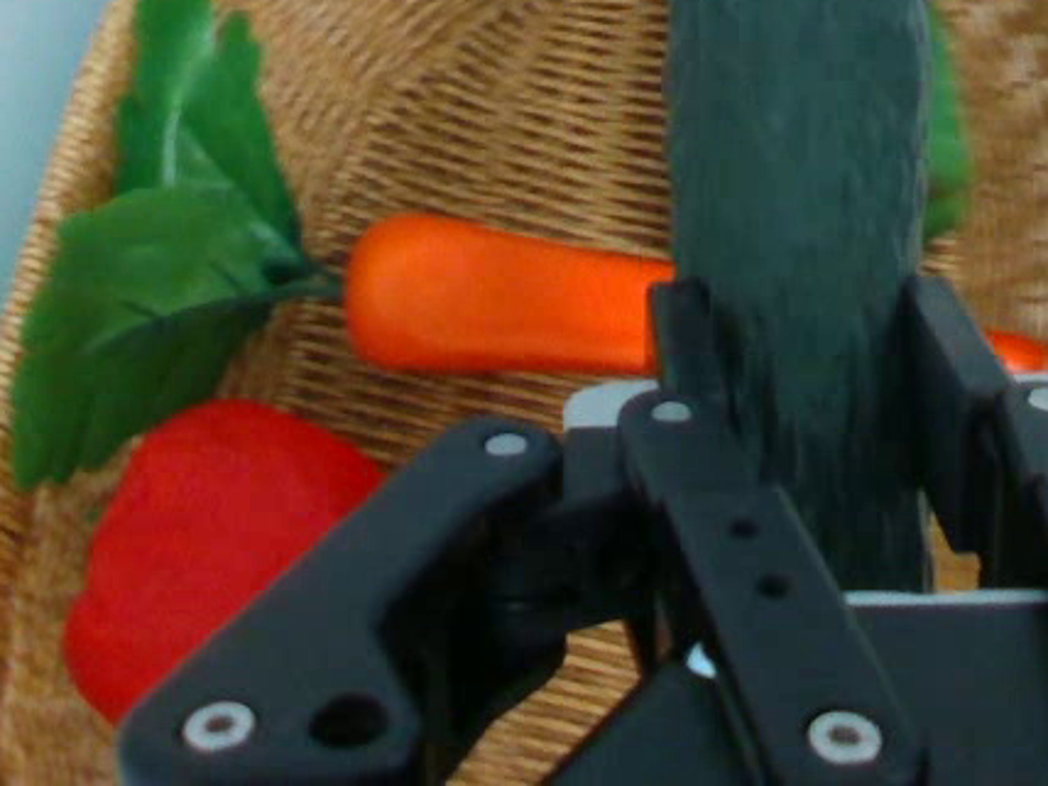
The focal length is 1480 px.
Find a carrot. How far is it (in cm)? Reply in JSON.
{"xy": [446, 295], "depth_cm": 36.9}
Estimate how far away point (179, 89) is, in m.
0.365
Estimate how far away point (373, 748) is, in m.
0.092
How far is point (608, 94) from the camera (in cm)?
41.7
